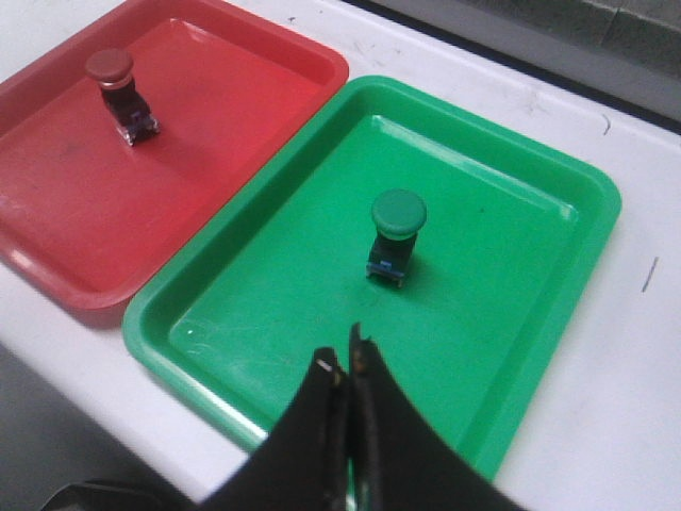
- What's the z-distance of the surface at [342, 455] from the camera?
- Looks like 0.083 m.
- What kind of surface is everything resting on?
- Everything is resting on a white surface with a few dark marks.
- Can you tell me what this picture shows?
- A red tray and a green tray sit side by side, each holding a small dark object with a round top in the tray's colour, with a dark gripper reaching in from the bottom.
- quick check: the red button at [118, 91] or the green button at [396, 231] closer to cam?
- That's the green button.
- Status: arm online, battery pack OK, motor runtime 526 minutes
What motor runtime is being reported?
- The reported motor runtime is 526 minutes.
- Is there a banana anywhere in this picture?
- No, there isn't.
